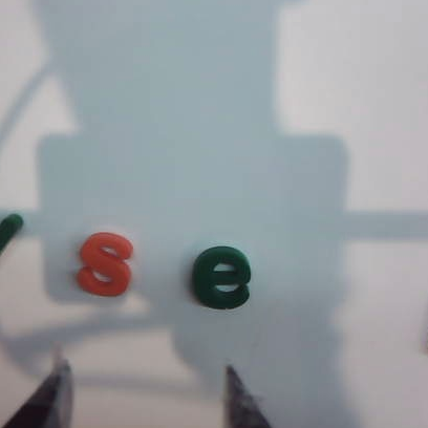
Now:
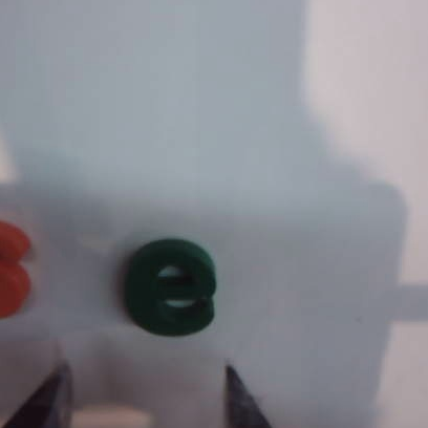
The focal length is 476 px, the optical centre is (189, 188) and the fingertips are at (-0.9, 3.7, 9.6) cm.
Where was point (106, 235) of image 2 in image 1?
[177, 243]
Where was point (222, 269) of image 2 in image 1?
[254, 266]
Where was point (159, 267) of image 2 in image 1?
[214, 264]
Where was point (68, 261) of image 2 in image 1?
[155, 260]
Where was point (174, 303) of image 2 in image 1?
[223, 288]
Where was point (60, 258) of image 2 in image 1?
[150, 258]
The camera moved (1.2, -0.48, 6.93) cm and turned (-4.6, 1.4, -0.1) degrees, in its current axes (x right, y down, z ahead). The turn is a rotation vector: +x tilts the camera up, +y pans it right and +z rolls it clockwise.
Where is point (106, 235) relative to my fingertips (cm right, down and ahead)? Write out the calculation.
Same point in image 1: (177, 243)
Lens distortion: small
With the camera's turn undone = (177, 243) rotated by (4.6, -1.4, 0.1) degrees = (165, 205)
Shift in x = 165 - 106 = 59 px
Pixels from centre = 165 - 189 = -24 px
Depth = (focal length * move right - pixels from centre * move ahead) / shift = (476 * 1.2 - (-24) * 6.93) / 59 = (571.2 - (-166.32)) / 59 = 737.52 / 59 = 12.5 cm
Right of the camera = (x - centre x) * depth / focal length = (106 - 189) * 12.5 / 476 = -2.2 cm
Down from the camera = (y - centre y) * depth / focal length = (235 - 188) * 12.5 / 476 = 1.2 cm
From the fingertips = (right, down, depth) - fingertips = (-2.2, 1.2, 12.5) - (-0.9, 3.7, 9.6) = (-1.3, -2.5, 2.9) cm
Between the fingers? no
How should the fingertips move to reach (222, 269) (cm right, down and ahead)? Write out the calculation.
Same point in image 1: (254, 266)
Lens distortion: small
With the camera's turn undone = (254, 266) rotated by (4.6, -1.4, 0.1) degrees = (242, 227)
Shift in y = 227 - 269 = -42 px
Pixels from centre = 227 - 188 = 39 px
Depth = (focal length * move down - pixels from centre * move ahead) / shift = (476 * (-0.48) - 39 * 6.93) / (-42) = (-228.48 - 270.27) / (-42) = -498.75 / (-42) = 11.9 cm
Right of the camera = (x - centre x) * depth / focal length = (222 - 189) * 11.9 / 476 = 0.8 cm
Down from the camera = (y - centre y) * depth / focal length = (269 - 188) * 11.9 / 476 = 2.0 cm
From the fingertips = (right, down, depth) - fingertips = (0.8, 2.0, 11.9) - (-0.9, 3.7, 9.6) = (1.7, -1.7, 2.3) cm
Between the fingers? no
